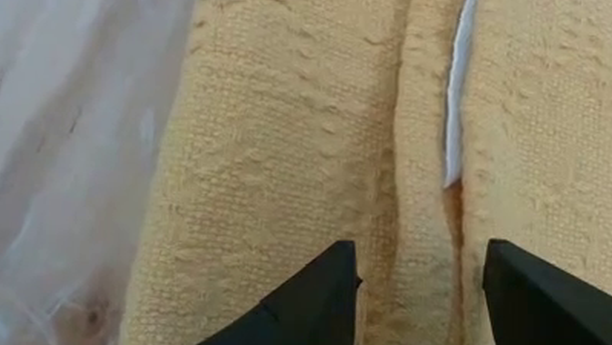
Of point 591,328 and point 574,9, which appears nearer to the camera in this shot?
point 591,328

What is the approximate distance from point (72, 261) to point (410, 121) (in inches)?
3.41

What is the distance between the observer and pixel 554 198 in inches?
4.91

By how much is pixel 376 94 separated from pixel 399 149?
0.02 metres

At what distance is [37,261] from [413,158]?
0.09 metres

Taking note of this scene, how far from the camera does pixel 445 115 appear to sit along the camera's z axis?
0.12m

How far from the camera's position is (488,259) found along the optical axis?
0.10 m

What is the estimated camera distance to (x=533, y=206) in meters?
0.12

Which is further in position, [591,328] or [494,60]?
[494,60]

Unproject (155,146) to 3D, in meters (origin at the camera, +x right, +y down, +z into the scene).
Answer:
(-0.037, -0.006, 0.128)

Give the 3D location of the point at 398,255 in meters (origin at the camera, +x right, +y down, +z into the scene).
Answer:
(0.022, 0.020, 0.116)

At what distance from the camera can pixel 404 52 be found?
0.13m

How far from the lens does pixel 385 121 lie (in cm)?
12.5

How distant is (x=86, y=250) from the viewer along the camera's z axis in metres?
0.12

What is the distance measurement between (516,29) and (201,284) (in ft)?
0.34

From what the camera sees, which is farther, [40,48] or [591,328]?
[40,48]

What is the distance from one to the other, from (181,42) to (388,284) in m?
0.08

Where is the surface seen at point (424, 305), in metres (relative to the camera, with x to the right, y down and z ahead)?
(0.028, 0.031, 0.114)

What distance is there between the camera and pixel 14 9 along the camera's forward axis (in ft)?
0.43

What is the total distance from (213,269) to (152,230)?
0.62 inches

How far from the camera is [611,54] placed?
0.13 metres
